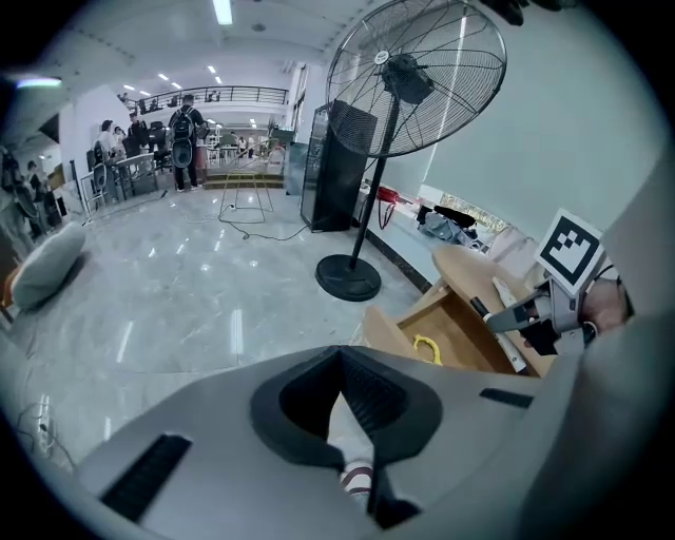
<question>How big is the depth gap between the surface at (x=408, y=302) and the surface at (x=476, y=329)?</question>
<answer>Around 0.594 meters deeper.</answer>
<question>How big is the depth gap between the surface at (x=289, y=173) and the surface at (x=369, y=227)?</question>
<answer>Around 0.715 meters deeper.</answer>
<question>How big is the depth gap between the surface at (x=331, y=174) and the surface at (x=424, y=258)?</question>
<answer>Around 0.176 meters deeper.</answer>
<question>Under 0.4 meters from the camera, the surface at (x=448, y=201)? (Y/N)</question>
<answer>N</answer>
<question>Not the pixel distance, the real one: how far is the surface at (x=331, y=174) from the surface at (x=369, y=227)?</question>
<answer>About 0.571 meters apart.</answer>
